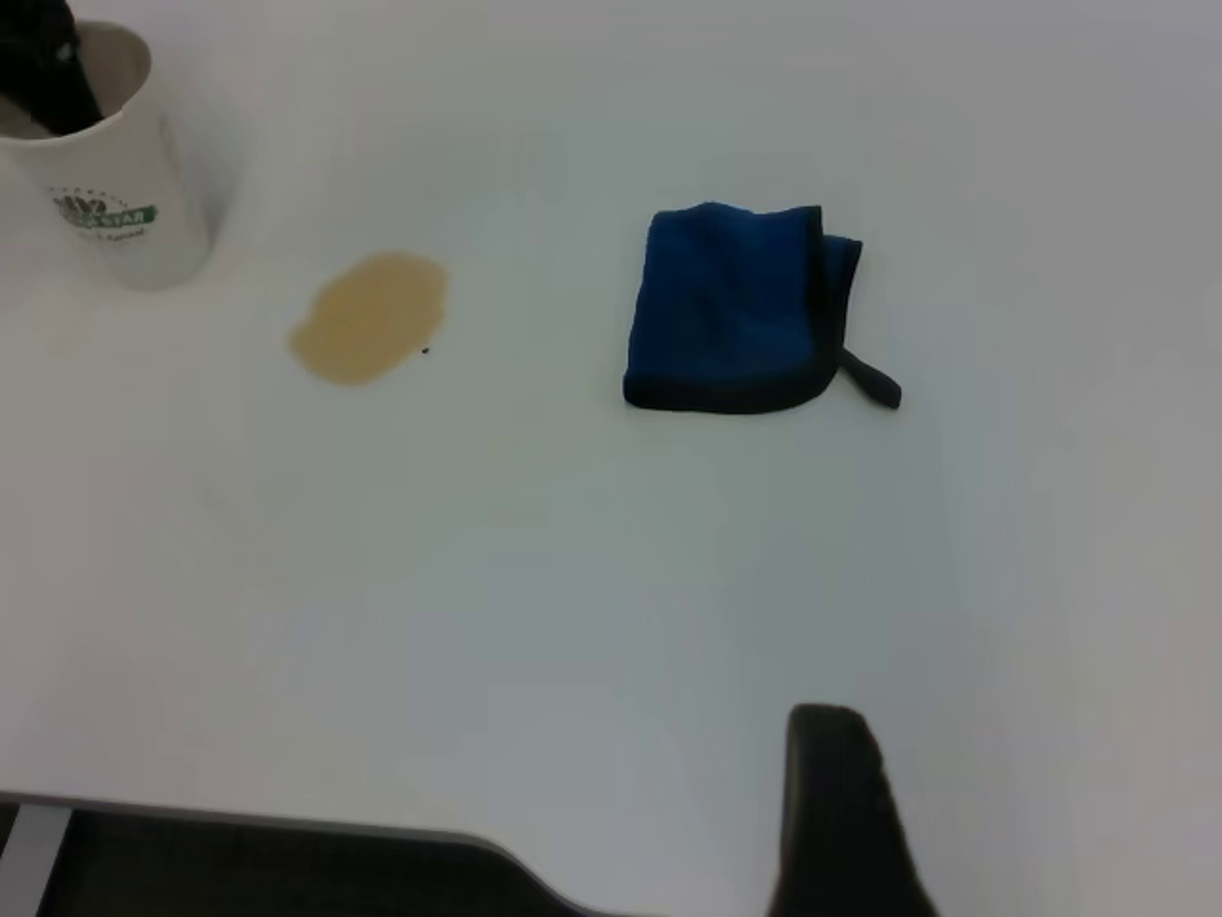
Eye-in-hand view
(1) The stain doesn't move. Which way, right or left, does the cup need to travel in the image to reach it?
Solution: right
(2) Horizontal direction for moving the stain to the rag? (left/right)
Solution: right
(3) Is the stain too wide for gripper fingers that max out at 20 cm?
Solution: no
